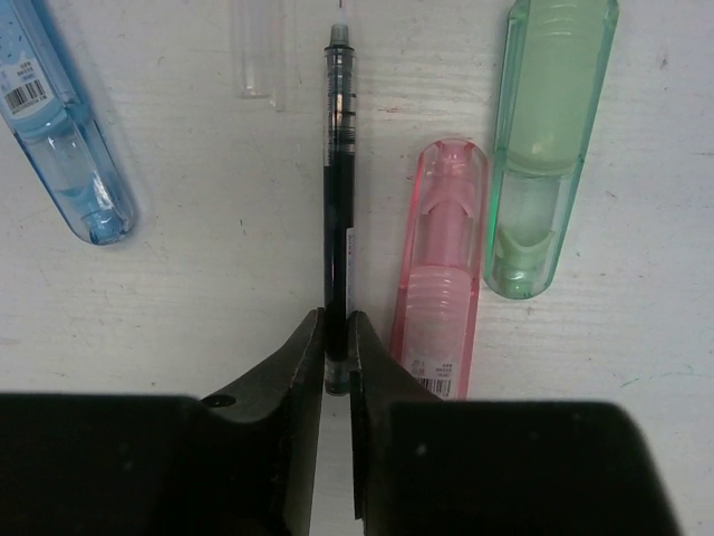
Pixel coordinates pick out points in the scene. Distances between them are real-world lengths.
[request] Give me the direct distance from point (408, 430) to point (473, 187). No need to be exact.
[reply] 0.11 m
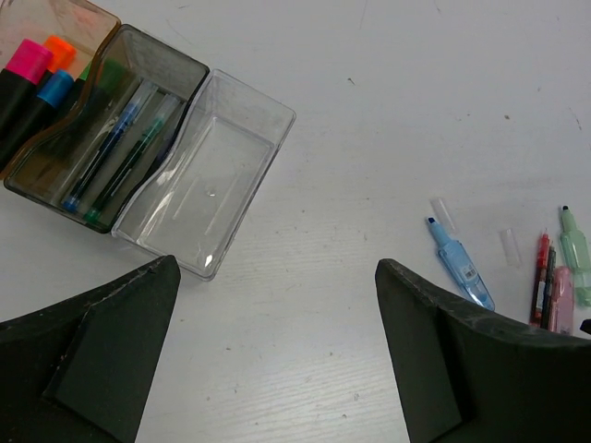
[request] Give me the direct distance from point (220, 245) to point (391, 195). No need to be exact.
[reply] 0.19 m
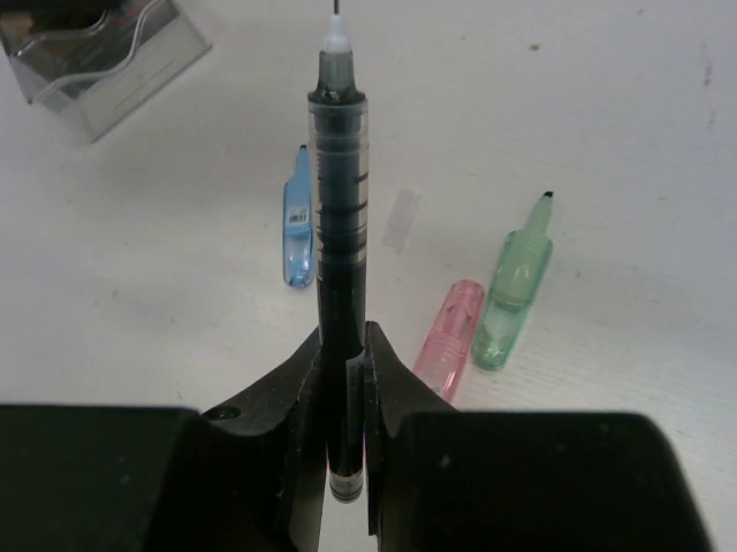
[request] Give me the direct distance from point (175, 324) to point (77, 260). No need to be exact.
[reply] 0.13 m
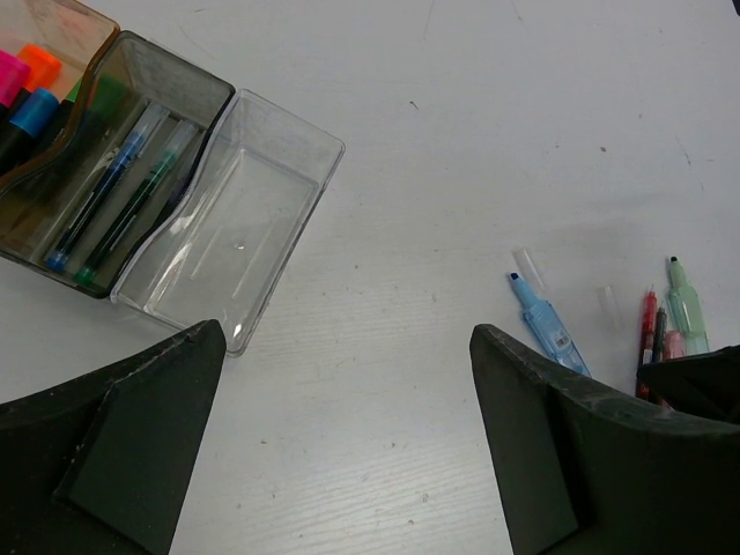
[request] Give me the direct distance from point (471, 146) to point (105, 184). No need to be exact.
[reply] 0.30 m
